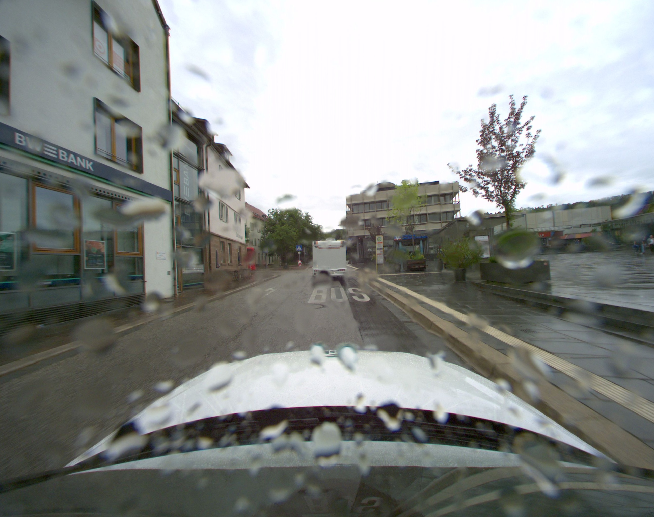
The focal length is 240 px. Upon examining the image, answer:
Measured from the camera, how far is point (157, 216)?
9.94 metres

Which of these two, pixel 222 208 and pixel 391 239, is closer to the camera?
pixel 222 208

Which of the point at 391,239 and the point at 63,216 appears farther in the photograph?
the point at 391,239

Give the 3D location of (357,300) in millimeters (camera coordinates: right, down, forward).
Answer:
(912, 1508, 8709)

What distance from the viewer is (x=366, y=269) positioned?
26084 millimetres

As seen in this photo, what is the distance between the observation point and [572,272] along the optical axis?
10838mm

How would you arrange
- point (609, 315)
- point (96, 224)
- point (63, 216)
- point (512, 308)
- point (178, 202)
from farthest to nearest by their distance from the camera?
1. point (178, 202)
2. point (96, 224)
3. point (63, 216)
4. point (512, 308)
5. point (609, 315)

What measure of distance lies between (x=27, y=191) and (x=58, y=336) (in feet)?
12.7

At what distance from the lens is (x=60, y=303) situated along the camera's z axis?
6.47 m

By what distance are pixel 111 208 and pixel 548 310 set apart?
13.1 metres

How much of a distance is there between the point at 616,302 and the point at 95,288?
1303cm

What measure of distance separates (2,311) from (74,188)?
134 inches

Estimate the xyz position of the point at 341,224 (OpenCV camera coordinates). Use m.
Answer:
(1.37, -4.51, 34.47)

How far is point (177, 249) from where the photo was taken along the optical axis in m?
11.7

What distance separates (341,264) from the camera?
1582 cm

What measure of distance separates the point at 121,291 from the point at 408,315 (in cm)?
930

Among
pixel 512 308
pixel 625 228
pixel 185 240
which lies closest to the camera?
pixel 512 308

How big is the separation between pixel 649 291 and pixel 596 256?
2385 centimetres

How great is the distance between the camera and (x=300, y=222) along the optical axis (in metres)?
48.8

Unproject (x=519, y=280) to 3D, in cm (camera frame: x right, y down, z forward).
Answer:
(639, 78, 834)

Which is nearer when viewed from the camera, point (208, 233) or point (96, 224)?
point (96, 224)

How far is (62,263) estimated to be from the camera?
6952mm

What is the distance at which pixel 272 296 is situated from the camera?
398 inches
